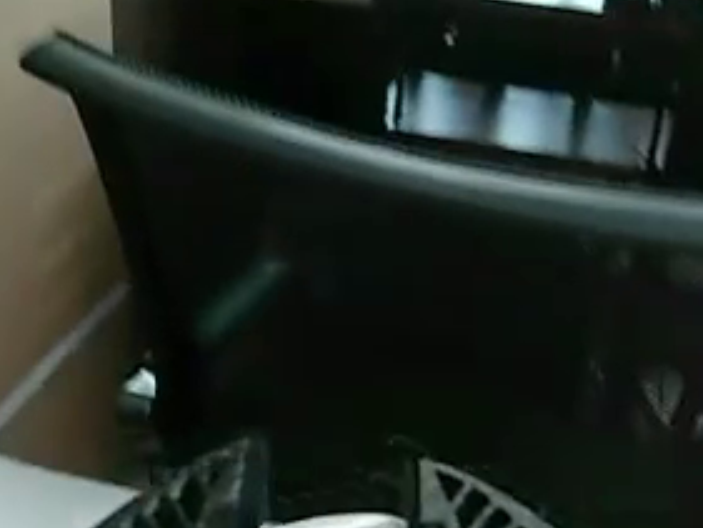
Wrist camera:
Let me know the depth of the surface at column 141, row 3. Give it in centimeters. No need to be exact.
Approximately 145 cm.
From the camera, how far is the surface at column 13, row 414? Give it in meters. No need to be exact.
Approximately 1.21 m.
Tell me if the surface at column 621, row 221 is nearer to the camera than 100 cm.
Yes.
